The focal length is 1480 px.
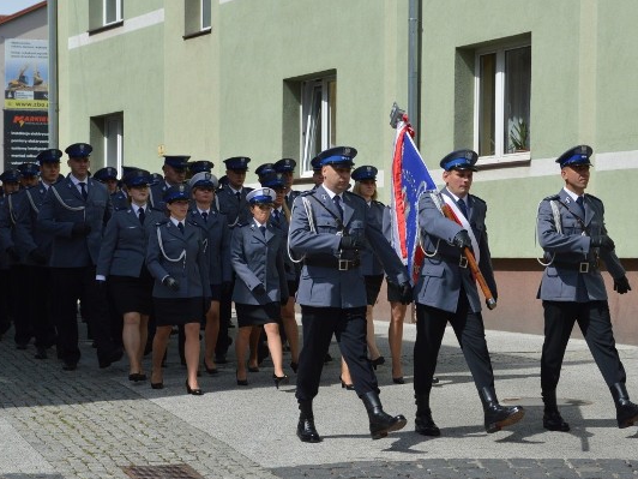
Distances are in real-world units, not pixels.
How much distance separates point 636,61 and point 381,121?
16.2 feet

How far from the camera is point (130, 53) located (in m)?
26.6

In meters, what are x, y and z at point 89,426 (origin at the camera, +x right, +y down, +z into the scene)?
(-1.58, 1.28, 10.12)

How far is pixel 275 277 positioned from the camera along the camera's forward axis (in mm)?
12759

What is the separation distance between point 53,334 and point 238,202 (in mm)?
2444

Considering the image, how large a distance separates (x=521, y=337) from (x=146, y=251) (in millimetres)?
5843

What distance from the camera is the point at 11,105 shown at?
57872 millimetres

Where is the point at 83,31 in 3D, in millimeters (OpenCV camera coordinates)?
(-4471, -3936, 28095)

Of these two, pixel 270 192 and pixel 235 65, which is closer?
pixel 270 192

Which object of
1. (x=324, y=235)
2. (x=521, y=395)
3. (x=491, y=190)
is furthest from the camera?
(x=491, y=190)

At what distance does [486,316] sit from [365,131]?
12.1ft

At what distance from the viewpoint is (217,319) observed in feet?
45.4

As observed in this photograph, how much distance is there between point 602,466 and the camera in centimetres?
841

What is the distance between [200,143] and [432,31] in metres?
6.61

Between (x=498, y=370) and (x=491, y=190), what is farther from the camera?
(x=491, y=190)

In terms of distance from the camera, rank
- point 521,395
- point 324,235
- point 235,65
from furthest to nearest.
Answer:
point 235,65
point 521,395
point 324,235

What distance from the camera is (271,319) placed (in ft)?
40.4

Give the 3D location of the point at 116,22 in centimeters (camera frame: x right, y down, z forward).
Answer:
(-368, -395, 2695)

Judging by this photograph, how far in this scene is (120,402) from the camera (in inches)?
453

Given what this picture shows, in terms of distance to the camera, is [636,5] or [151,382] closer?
[151,382]

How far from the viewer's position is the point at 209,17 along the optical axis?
81.6 feet

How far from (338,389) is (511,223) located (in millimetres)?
6144

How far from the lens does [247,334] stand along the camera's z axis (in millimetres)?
12719
